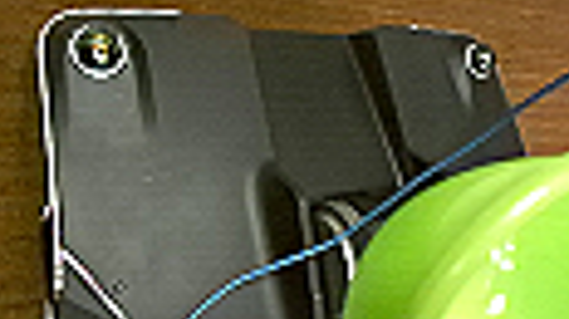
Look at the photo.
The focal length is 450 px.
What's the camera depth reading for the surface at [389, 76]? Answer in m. 0.609m
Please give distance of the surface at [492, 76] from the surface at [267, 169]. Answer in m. 0.431m
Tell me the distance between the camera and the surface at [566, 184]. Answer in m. 0.119m
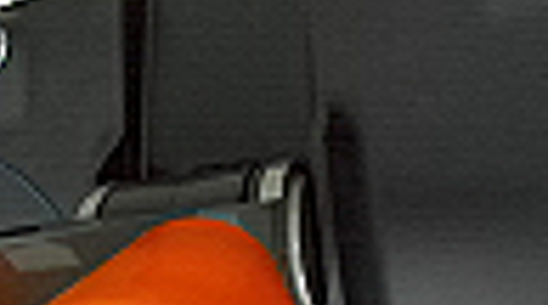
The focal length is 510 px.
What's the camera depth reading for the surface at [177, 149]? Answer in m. 0.499m
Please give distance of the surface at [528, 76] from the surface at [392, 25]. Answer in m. 0.104m
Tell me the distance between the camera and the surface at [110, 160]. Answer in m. 0.480m
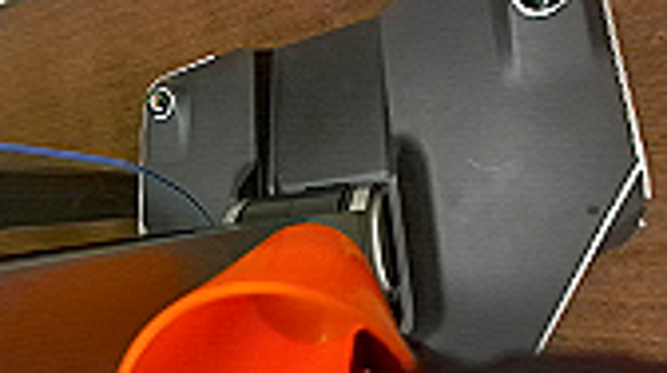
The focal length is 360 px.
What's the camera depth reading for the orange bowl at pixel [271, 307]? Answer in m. 0.190m
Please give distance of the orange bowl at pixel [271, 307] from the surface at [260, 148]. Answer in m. 0.346m
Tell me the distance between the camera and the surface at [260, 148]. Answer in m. 0.508m
